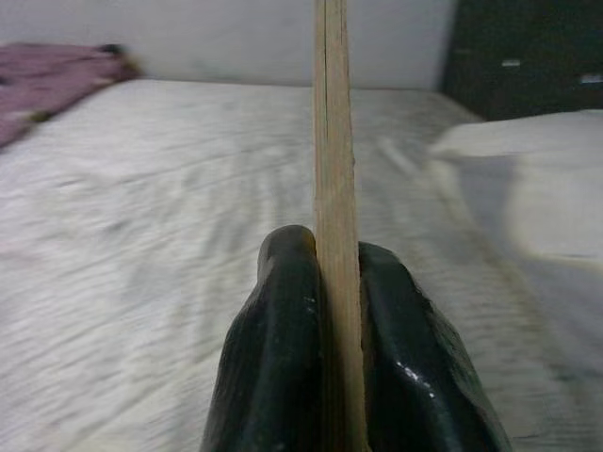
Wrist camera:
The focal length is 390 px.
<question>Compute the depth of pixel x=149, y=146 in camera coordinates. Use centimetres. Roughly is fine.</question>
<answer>78 centimetres</answer>
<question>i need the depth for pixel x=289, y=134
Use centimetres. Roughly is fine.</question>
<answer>89 centimetres</answer>
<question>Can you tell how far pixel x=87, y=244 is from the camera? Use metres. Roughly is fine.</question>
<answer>0.48 metres</answer>
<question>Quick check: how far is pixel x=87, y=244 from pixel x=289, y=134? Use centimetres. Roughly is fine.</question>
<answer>53 centimetres</answer>
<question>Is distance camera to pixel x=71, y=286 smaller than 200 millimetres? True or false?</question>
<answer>false</answer>
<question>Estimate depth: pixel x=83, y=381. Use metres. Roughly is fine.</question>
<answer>0.31 metres</answer>
